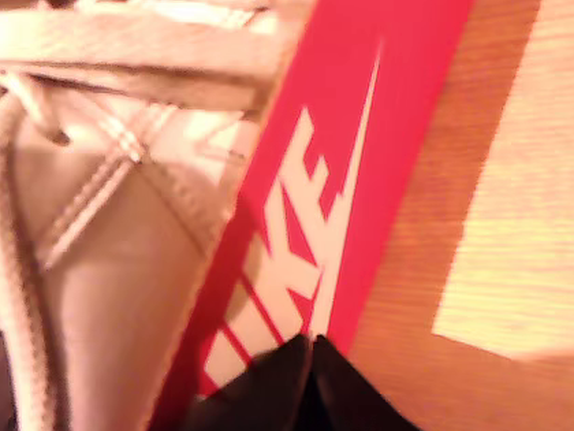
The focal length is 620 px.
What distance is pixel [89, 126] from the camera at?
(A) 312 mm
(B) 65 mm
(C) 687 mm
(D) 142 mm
(D) 142 mm
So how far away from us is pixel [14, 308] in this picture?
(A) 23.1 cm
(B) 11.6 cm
(B) 11.6 cm
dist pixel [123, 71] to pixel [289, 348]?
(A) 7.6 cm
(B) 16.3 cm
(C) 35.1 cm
(A) 7.6 cm
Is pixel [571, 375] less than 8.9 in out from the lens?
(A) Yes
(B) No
(A) Yes
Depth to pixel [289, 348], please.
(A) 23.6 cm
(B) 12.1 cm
(B) 12.1 cm
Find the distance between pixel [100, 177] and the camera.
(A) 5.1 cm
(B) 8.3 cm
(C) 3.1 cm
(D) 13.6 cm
(D) 13.6 cm
